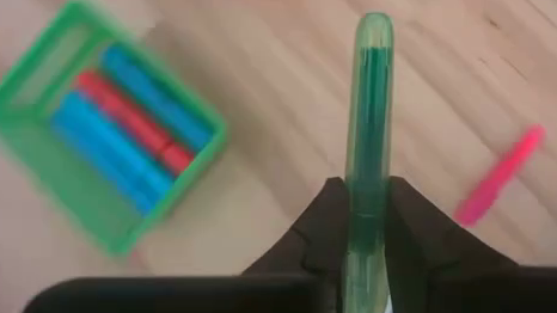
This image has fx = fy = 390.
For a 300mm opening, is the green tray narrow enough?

yes

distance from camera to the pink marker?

268mm

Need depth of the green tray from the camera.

277mm

